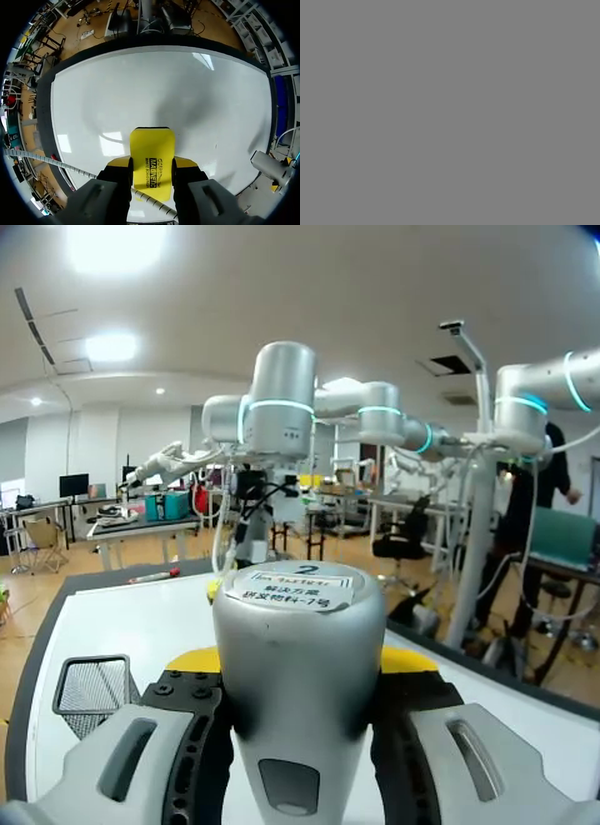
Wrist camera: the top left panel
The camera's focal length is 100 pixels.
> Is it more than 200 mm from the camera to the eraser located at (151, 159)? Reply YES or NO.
NO.
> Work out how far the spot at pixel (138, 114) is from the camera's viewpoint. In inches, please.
7.4 in.
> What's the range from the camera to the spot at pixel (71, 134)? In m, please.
0.186 m.
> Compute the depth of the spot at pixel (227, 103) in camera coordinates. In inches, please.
7.5 in.
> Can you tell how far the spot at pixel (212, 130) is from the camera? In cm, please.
19.3 cm.
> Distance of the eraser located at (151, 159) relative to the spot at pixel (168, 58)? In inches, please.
7.5 in.
